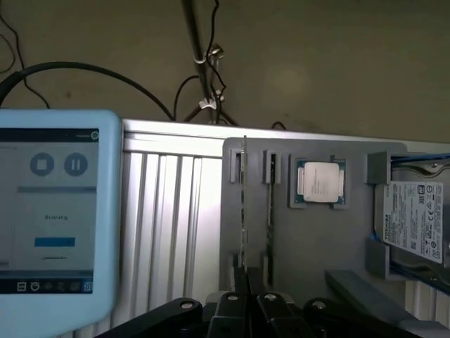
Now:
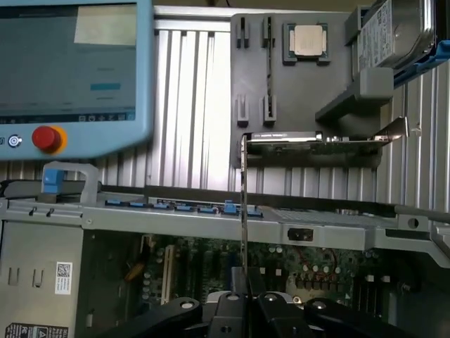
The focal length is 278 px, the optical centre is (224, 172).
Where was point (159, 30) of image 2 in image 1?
[131, 152]
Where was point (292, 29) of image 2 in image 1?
[302, 166]
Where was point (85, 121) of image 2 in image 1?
[25, 291]
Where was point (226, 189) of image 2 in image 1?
out of view
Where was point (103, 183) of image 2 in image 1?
out of view
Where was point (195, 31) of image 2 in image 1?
[177, 155]
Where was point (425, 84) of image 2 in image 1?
out of view
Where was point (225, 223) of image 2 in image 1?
out of view
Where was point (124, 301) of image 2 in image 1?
out of view
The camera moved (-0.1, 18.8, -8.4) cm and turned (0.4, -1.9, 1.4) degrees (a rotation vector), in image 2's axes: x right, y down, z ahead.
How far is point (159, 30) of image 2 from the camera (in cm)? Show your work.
In image 1: (131, 152)
Lens distortion: small
Corrected for the turn = (131, 152) rotated by (-0.4, 1.9, -1.4) degrees = (141, 156)
Parallax in y = 156 - 30 = 126 px
Pixels from centre = 156 - 172 = -16 px
Depth = (focal length * move down - pixels from centre * move ahead) / parallax = (278 * 18.8 - (-16) * (-8.4)) / 126 = (5226.4 - 134.4) / 126 = 5092 / 126 = 40.4 cm
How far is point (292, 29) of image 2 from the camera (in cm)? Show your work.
In image 1: (302, 166)
Lens distortion: small
Corrected for the turn = (302, 166) rotated by (-0.4, 1.9, -1.4) degrees = (312, 166)
Parallax in y = 166 - 29 = 137 px
Pixels from centre = 166 - 172 = -6 px
Depth = (focal length * move down - pixels from centre * move ahead) / parallax = (278 * 18.8 - (-6) * (-8.4)) / 137 = (5226.4 - 50.4) / 137 = 5176 / 137 = 37.8 cm
